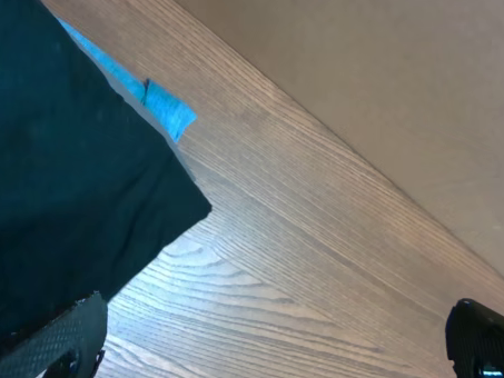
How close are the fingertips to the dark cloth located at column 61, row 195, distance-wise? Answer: 24.3 cm.
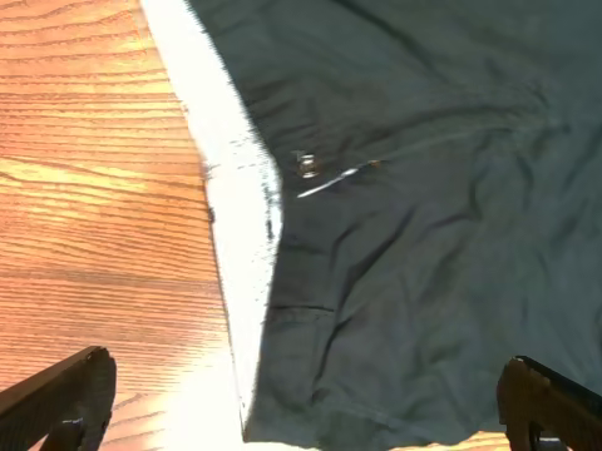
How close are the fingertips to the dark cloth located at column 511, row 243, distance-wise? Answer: 28.5 cm.
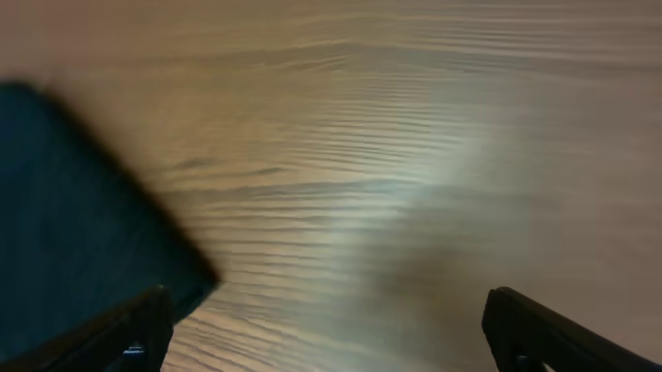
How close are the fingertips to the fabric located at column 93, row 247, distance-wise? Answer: 26.7 cm.
